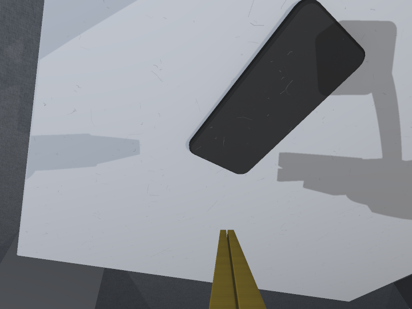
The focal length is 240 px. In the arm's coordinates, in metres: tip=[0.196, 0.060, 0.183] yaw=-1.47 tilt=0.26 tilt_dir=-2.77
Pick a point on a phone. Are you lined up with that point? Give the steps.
Phone: pixel (279, 88)
Spot straight below the gripper: (206, 115)
Error right in the picture: about 0.057 m
Error up in the picture: about 0.027 m
Picture right, in the arm's axes = (cos(yaw), sin(yaw)) = (cos(-1.47), sin(-1.47)) = (0.101, -0.995)
Picture up, in the arm's axes = (-sin(yaw), cos(yaw)) = (0.995, 0.101)
Move = error right * picture right + error up * picture up = 0.057 * (0.101, -0.995) + 0.027 * (0.995, 0.101) = (0.033, -0.054) m
New position = tip + move = (0.196, 0.060) + (0.033, -0.054) = (0.229, 0.006) m
Distance to move = sqrt(0.033^2 + (-0.054)^2) = 0.063 m
Lined up (within 0.02 m)? 0.063 >= 0.02, so no
